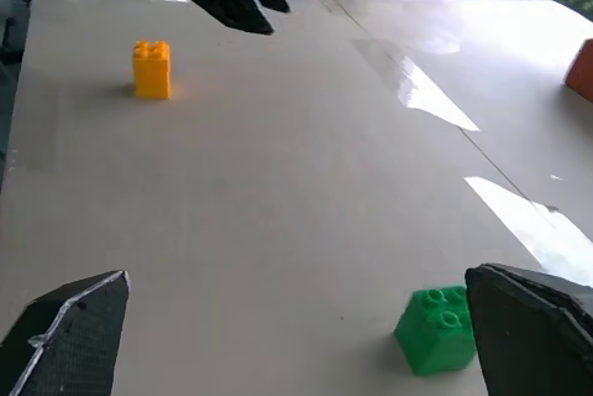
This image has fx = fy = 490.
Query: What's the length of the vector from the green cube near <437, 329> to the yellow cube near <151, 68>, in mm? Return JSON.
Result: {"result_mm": 318}
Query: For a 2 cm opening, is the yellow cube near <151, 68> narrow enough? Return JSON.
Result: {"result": false}
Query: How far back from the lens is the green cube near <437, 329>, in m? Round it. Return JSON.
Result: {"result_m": 0.24}
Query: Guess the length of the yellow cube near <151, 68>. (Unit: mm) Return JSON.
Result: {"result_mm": 49}
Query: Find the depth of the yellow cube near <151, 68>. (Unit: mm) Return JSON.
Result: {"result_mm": 418}
